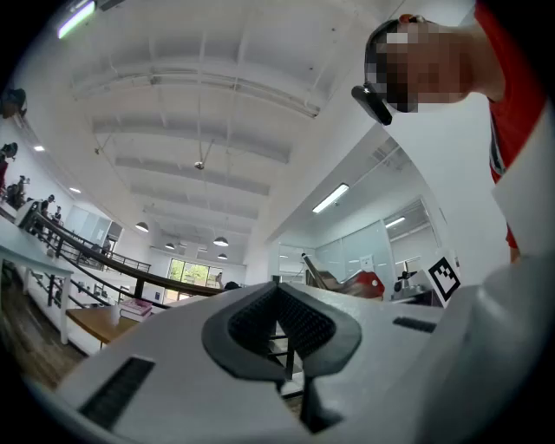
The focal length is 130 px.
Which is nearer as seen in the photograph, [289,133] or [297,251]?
[289,133]

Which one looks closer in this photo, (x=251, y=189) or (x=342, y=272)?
(x=342, y=272)

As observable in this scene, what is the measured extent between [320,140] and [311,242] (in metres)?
3.516

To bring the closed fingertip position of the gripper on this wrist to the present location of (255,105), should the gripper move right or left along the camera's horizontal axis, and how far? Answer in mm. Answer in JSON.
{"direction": "left", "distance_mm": 376}

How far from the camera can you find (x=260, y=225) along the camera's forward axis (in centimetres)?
439.5

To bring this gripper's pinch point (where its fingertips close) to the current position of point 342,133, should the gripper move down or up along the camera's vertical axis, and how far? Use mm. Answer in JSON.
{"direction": "up", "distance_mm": 979}

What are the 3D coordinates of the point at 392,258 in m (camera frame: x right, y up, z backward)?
(2.265, -0.748, -2.018)

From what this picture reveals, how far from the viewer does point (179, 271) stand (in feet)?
20.563

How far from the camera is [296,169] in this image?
2.259m

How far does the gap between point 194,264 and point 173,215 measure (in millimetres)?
2939

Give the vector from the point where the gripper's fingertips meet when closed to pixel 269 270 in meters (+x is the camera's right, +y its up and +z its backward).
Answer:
(-0.227, -1.373, -3.519)

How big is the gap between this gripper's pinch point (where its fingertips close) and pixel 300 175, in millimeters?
2092

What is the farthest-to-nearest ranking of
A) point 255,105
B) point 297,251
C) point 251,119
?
1. point 297,251
2. point 251,119
3. point 255,105

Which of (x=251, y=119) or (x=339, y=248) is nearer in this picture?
(x=251, y=119)

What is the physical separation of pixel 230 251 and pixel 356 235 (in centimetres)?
615.8

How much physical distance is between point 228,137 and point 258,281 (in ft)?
13.865

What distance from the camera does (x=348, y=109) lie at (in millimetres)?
1073

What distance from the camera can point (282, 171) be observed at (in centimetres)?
316.0

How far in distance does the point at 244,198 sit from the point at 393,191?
4.166 meters

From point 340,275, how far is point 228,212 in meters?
4.339

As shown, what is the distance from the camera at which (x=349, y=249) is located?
10.174ft

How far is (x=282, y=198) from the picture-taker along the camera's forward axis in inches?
107.68

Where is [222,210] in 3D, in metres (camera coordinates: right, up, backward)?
(-2.095, 0.406, -4.811)

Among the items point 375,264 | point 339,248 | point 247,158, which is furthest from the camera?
point 339,248

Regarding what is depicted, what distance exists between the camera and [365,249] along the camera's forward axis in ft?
8.690

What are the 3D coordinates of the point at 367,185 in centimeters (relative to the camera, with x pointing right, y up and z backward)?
(210.0, 83.1, -263.3)

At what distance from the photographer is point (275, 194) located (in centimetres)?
335.3
